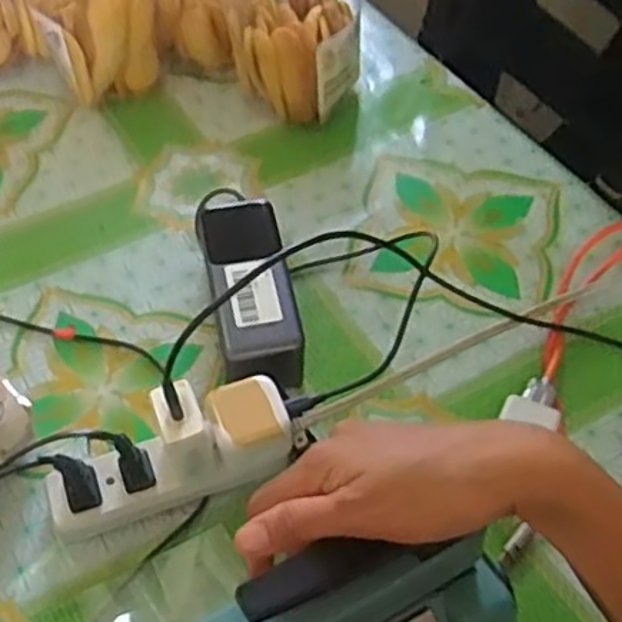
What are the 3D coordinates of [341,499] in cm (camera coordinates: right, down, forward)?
(1.2, 7.5, 32.7)

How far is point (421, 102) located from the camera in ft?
2.493

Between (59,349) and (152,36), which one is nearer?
(59,349)

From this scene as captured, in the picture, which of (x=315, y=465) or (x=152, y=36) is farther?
(x=152, y=36)

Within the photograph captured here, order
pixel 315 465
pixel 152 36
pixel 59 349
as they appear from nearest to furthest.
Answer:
1. pixel 315 465
2. pixel 59 349
3. pixel 152 36

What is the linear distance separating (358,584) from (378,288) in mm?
295

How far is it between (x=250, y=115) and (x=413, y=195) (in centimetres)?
15.7

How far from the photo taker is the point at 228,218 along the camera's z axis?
0.600m

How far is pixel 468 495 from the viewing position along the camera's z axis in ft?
1.048

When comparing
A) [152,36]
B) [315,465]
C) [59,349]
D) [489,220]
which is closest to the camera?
[315,465]

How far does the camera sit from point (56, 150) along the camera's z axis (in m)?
0.713

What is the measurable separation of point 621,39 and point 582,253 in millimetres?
324

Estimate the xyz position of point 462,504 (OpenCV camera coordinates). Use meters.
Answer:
(0.058, 0.075, 0.320)

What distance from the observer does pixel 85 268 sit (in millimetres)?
626

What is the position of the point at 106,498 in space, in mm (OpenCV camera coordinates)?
(-122, 112, 484)

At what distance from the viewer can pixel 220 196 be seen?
662mm

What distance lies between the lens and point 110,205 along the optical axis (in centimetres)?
66.8

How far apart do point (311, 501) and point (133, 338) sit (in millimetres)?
292

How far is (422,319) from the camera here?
601 mm

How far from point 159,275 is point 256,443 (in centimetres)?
19.6

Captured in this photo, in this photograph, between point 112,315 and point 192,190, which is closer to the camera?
point 112,315

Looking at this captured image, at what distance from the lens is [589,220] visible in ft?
2.189

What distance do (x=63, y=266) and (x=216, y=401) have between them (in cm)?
20.5
